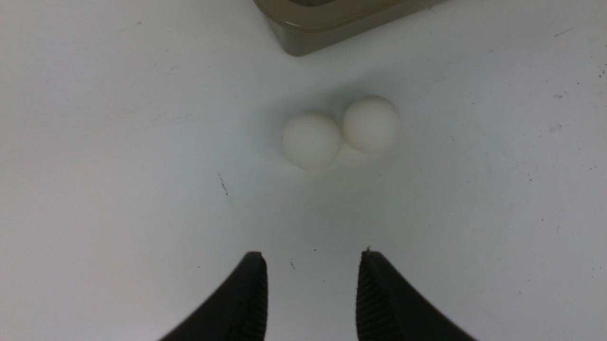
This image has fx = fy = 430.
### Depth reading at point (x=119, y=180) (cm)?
28.4 centimeters

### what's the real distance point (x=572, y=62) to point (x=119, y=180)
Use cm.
37.6 centimeters

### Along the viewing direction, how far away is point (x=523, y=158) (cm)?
33.8 centimeters

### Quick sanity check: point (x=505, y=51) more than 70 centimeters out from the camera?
No

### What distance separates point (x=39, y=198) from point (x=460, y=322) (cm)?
28.9 centimeters

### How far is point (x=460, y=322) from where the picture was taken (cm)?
29.5 centimeters

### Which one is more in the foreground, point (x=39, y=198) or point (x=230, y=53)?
Point (x=39, y=198)

